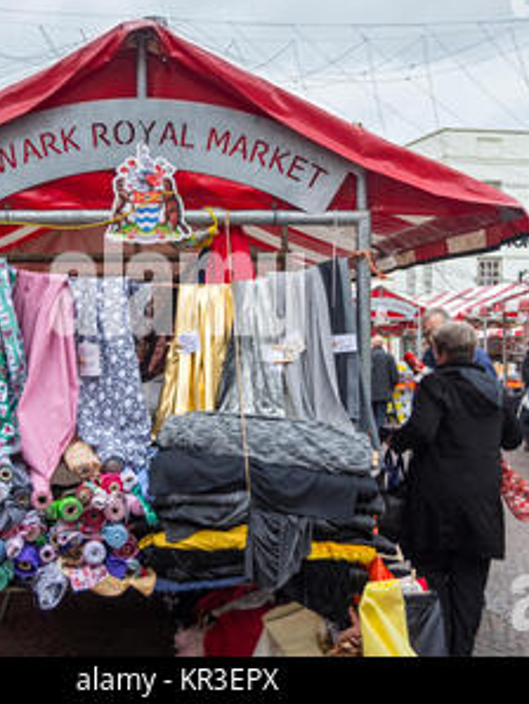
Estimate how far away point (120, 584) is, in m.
3.893
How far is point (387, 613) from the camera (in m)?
3.770
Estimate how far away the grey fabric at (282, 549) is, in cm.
380.7
